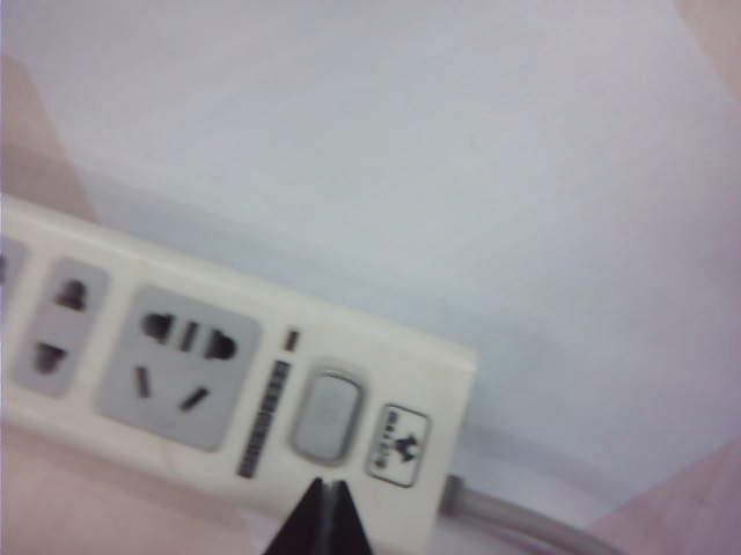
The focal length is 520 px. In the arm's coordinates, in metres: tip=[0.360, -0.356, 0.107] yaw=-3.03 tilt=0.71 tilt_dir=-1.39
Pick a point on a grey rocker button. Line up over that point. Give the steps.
Grey rocker button: at (322, 417)
Going straight down, the gripper lands at: (350, 461)
Error right in the picture ≈ -0.007 m
Error up in the picture ≈ 0.011 m
Picture right, in the arm's axes = (cos(yaw), sin(yaw)) = (cos(-3.03), sin(-3.03)) = (-0.994, -0.111)
Picture up, in the arm's axes = (-sin(yaw), cos(yaw)) = (0.111, -0.994)
Move = error right × picture right + error up × picture up = -0.007 × (-0.994, -0.111) + 0.011 × (0.111, -0.994) = (0.008, -0.010) m
New position = tip + move = (0.360, -0.356) + (0.008, -0.010) = (0.368, -0.366) m
Length of the move = √(0.008² + (-0.010)²) = 0.013 m
Lined up to begin with (within 0.02 m)? 0.013 < 0.02, so yes
